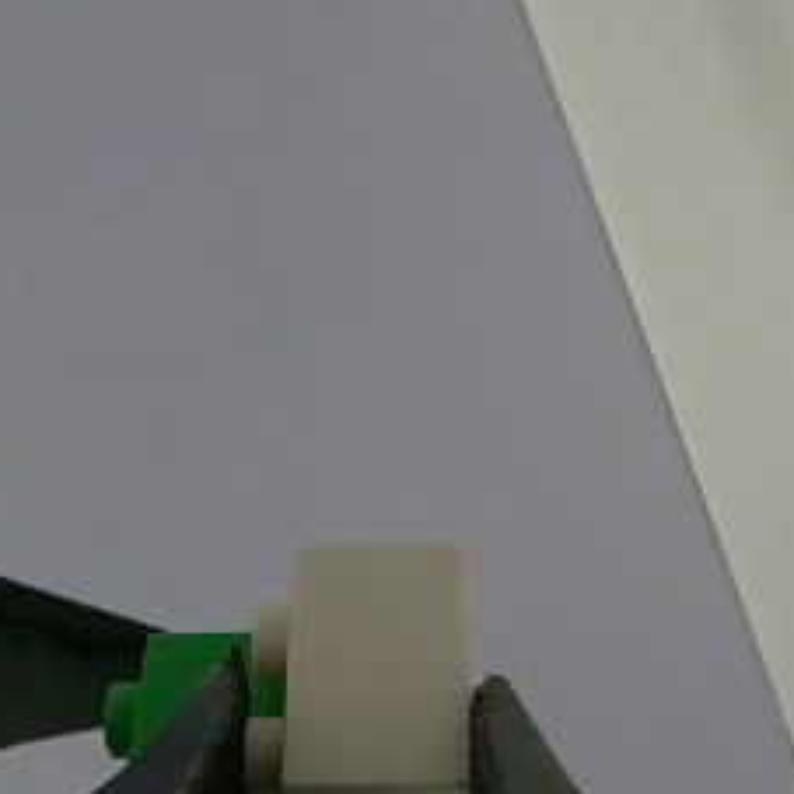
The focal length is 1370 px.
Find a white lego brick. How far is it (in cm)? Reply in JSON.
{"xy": [383, 610], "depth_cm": 14.8}
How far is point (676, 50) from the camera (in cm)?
42.0
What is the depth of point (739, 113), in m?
0.38
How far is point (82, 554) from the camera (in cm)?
67.6
